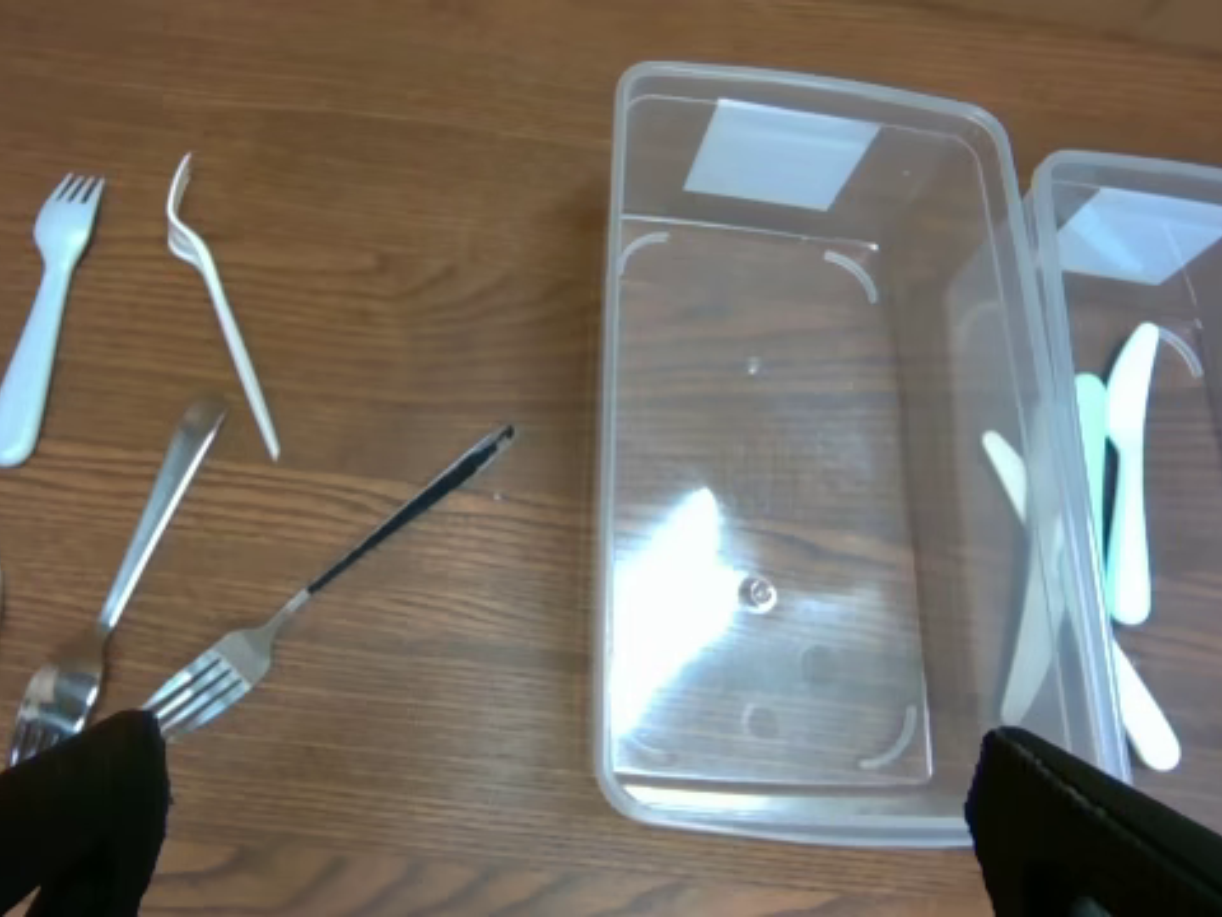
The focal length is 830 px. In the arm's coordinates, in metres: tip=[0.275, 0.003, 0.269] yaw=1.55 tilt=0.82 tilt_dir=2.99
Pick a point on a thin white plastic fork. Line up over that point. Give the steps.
Thin white plastic fork: at (189, 245)
Spot straight below the gripper: (478, 763)
Offset right in the image ≈ -0.155 m
Offset up in the image ≈ 0.241 m
Image right, in the arm's axes = (cos(yaw), sin(yaw)) = (cos(1.55), sin(1.55)) = (0.021, 1.000)
Image up, in the arm's axes = (-sin(yaw), cos(yaw)) = (-1.000, 0.021)
Move = offset right * image right + offset up * image up = -0.155 * (0.021, 1.000) + 0.241 * (-1.000, 0.021) = (-0.244, -0.150) m
New position = tip + move = (0.275, 0.003) + (-0.244, -0.150) = (0.031, -0.147) m
Distance to move = sqrt((-0.244)^2 + (-0.150)^2) = 0.286 m
Lined up already (within 0.02 m)? 0.286 >= 0.02, so no
